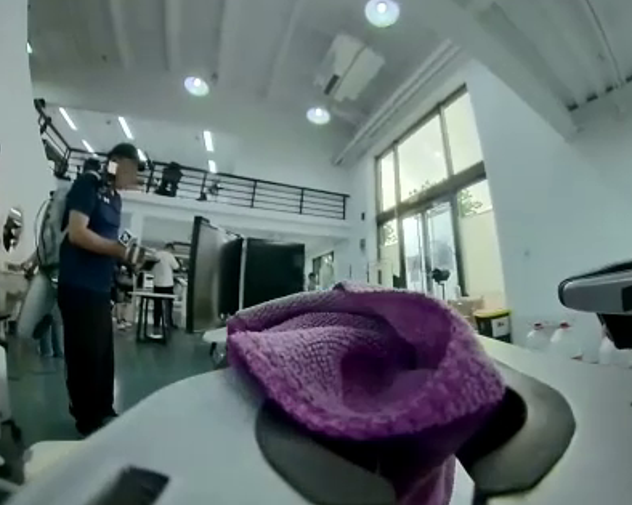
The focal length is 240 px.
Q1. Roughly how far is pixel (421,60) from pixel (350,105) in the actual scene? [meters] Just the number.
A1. 2.240

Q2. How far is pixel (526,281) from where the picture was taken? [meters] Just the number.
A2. 2.137

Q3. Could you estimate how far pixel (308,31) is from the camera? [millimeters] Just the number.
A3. 3856

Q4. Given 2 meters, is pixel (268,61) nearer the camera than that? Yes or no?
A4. no

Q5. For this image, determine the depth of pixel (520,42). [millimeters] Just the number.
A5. 984

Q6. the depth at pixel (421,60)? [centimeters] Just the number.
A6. 375.5

